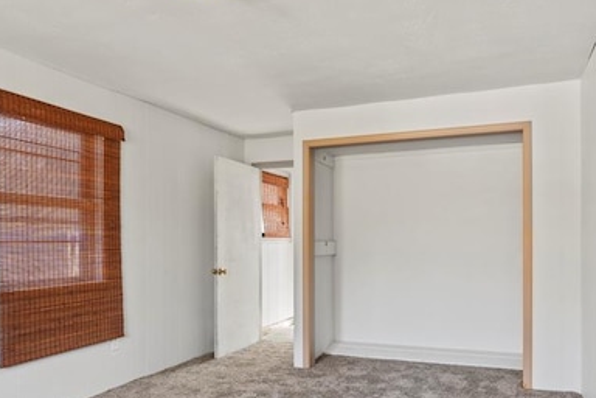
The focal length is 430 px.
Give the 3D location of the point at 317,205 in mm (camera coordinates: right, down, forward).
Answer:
(225, 82, 4432)

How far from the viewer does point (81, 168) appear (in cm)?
365

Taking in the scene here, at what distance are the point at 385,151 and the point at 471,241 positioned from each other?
1288 millimetres

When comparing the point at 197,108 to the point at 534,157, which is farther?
the point at 197,108

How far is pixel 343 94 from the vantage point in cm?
371

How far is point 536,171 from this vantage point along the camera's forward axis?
3.20 m

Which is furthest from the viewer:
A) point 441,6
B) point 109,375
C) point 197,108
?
point 197,108

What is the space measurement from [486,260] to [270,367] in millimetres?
2329

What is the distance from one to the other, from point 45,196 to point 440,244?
3342 millimetres

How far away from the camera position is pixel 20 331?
3.09m

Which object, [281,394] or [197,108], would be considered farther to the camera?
[197,108]

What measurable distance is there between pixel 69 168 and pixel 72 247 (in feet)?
1.94

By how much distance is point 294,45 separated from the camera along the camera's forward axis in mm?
2884

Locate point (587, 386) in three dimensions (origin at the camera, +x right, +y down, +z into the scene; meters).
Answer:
(2.01, 1.29, 2.61)

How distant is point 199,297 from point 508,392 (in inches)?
125

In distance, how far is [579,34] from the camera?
2473 mm

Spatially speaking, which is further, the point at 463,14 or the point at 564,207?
the point at 564,207

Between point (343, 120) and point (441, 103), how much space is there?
2.92 ft

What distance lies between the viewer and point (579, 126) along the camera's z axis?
121 inches

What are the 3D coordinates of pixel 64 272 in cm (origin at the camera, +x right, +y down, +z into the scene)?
(-169, 57, 345)

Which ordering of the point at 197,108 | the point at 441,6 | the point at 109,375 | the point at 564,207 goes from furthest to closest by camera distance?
the point at 197,108 > the point at 109,375 > the point at 564,207 > the point at 441,6

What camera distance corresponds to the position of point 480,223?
4.03 meters

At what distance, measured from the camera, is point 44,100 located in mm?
3471
